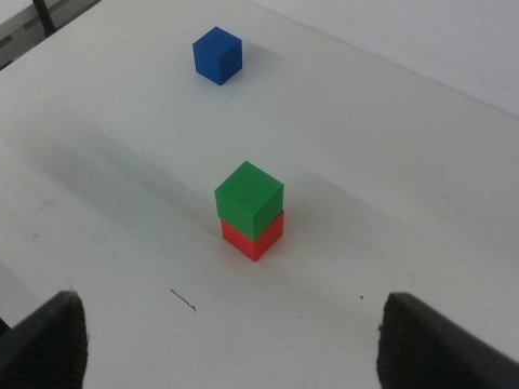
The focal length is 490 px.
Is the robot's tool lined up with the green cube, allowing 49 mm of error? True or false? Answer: False
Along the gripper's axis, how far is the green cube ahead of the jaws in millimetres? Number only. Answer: 347
